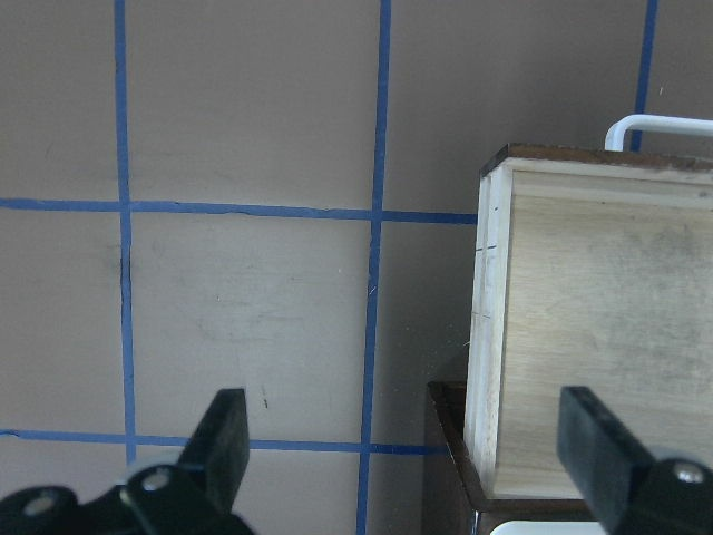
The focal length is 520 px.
Q1. Out of pixel column 409, row 208 and pixel column 564, row 230, which is closer in?
A1. pixel column 564, row 230

Q2. How much farther from the camera is pixel column 597, row 58 than pixel column 556, row 293 (centimetres)?
A2. 7.8 centimeters

Q3. Find the distance between pixel column 658, row 401 and the camera. (in centimetres)
A3. 39.7 centimeters

Q4. distance camera pixel column 19, row 129
(in centimetres)
A4. 48.5 centimeters

Q5. How far apart are pixel column 442, row 430 and pixel column 658, row 401 in real space, point to point (centimetres)?
A5. 16.6 centimeters

